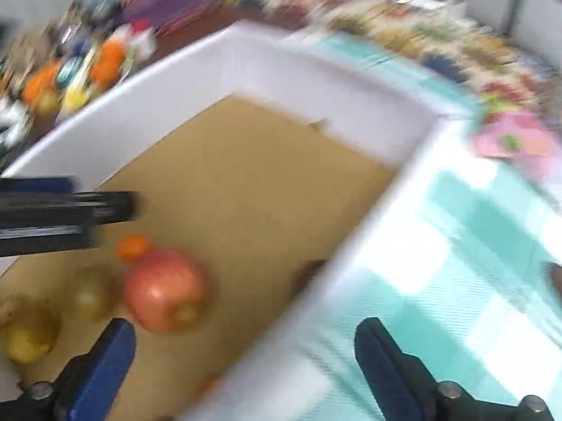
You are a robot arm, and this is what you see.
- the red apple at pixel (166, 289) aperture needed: 6.5 centimeters
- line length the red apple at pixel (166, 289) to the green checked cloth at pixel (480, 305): 27.7 centimeters
